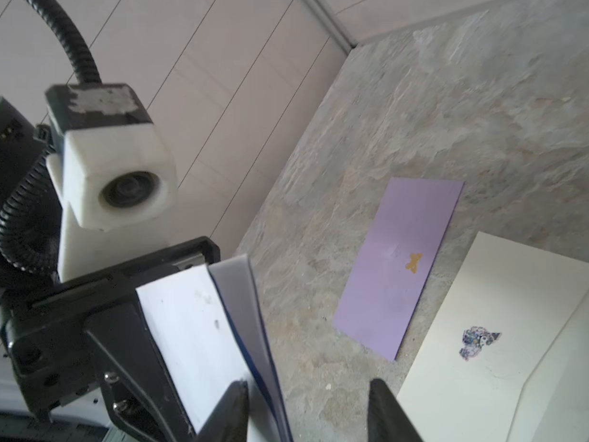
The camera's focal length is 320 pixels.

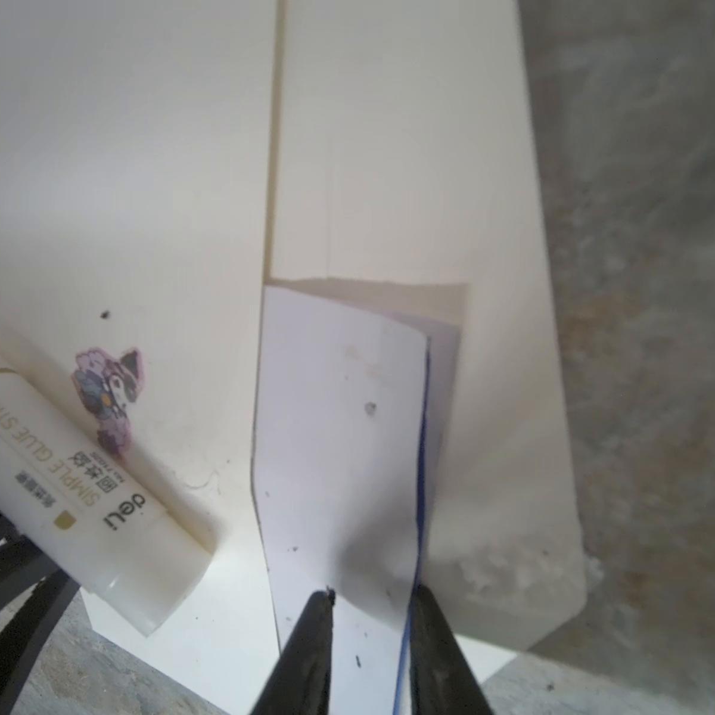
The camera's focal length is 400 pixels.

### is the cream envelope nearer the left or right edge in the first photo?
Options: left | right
right

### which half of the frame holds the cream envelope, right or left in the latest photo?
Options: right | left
left

